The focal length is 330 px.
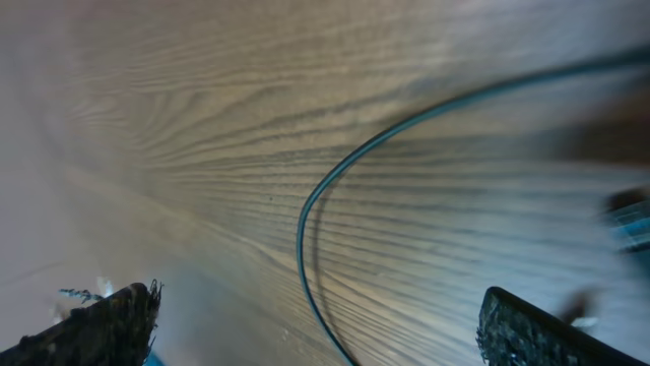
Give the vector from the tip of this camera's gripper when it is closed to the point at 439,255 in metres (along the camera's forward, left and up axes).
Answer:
(0.063, -0.056, -0.001)

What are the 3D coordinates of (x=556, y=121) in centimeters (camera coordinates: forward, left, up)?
(11.0, -7.9, 2.0)

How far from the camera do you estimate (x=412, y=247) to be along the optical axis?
6.57 inches

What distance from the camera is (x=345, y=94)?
6.38 inches

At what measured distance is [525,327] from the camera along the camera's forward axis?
0.074 m

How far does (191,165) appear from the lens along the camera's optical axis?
0.968ft

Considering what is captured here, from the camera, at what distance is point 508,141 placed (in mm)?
122

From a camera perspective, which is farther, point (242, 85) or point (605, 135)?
point (242, 85)

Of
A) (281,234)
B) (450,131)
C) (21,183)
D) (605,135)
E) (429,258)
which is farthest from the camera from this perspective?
(21,183)

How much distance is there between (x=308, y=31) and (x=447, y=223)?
11.4cm

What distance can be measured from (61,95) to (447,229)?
60.5cm

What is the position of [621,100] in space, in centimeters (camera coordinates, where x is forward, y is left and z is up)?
(9.8, -9.0, 2.4)

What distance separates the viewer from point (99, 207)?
594mm

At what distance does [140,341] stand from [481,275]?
0.438 feet

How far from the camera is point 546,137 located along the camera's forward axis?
11.4 centimetres

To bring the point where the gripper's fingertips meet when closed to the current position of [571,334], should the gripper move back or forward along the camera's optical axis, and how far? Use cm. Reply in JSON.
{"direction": "back", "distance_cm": 3.0}

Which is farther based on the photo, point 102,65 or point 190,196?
point 102,65

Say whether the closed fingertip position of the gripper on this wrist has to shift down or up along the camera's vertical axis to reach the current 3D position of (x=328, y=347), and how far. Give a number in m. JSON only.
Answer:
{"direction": "down", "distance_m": 0.090}

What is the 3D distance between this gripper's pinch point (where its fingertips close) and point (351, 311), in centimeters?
13.2

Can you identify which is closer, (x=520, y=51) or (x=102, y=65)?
(x=520, y=51)

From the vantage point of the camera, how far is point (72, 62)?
41.7cm

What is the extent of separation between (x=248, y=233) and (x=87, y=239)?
2.320 feet

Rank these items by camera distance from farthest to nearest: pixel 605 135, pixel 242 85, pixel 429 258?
pixel 242 85 → pixel 429 258 → pixel 605 135

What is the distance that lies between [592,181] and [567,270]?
37 millimetres

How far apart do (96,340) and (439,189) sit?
130mm

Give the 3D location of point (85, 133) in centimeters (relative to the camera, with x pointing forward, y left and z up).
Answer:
(48.9, 35.4, 7.1)

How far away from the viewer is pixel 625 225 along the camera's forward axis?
0.353ft
